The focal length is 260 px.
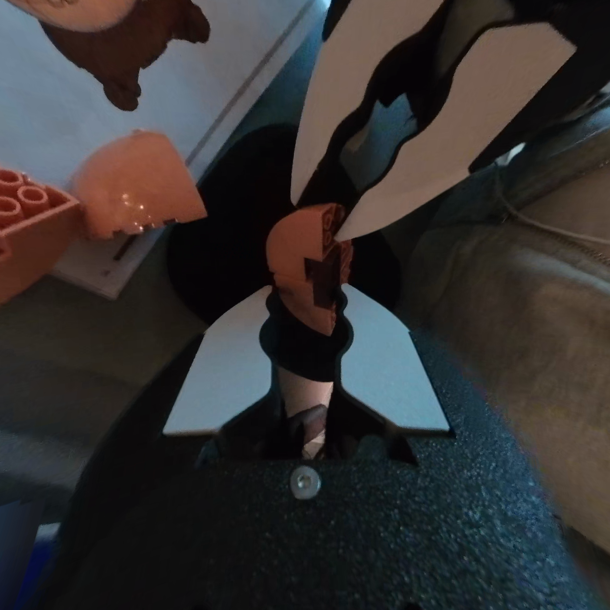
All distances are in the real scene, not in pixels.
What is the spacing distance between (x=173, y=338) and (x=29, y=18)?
126 millimetres

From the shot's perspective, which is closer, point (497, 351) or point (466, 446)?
point (466, 446)

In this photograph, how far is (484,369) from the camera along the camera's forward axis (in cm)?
18.9

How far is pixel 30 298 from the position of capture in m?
0.10

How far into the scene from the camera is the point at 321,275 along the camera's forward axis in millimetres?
125

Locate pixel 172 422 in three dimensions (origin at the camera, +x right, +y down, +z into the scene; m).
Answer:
(-0.034, 0.030, 0.065)

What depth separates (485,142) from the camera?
8.9 cm

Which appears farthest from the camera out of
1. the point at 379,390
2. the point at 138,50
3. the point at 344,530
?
the point at 138,50

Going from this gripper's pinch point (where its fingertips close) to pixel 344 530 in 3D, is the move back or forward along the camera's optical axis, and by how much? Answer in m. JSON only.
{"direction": "back", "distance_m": 0.101}

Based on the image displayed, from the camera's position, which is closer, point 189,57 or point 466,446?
point 466,446

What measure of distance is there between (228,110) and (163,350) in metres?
0.13

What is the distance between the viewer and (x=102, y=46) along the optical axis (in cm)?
9.3

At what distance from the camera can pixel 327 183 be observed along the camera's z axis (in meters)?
0.16

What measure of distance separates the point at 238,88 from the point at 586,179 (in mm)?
229

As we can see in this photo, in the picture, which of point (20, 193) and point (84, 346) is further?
point (84, 346)

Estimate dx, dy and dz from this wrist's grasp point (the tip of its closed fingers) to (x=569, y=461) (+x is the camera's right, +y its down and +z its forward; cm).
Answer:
(16.4, 10.6, 1.5)

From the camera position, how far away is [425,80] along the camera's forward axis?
4.60 inches

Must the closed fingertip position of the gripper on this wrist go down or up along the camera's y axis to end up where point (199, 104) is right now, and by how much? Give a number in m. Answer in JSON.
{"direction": "up", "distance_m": 0.082}

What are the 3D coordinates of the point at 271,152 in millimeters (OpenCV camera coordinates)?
(-17, -76, 128)

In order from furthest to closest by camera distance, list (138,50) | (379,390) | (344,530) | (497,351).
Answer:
1. (497,351)
2. (138,50)
3. (379,390)
4. (344,530)

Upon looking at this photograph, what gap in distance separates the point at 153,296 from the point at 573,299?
0.25m

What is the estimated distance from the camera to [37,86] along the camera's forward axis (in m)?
0.09

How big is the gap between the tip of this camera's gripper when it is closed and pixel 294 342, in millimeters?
47

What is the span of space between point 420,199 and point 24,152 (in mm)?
144

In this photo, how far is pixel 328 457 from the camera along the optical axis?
177mm

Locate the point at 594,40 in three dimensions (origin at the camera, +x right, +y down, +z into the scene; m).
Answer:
(0.086, -0.079, 0.076)

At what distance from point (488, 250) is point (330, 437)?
0.19m
